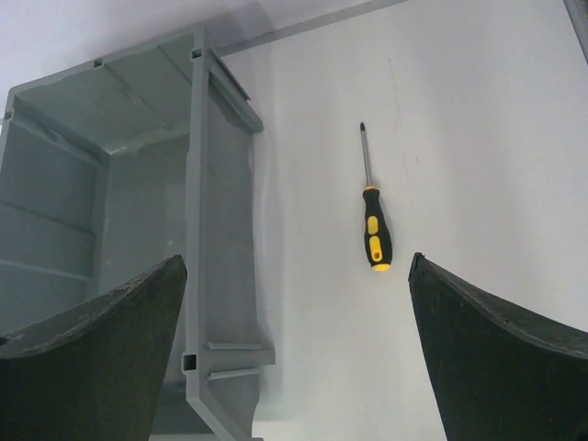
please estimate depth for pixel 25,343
7.5 centimetres
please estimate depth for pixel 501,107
47.2 centimetres
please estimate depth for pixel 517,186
43.9 centimetres
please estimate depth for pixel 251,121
54.7 centimetres
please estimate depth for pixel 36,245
50.8 centimetres
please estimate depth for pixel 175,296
14.0 centimetres
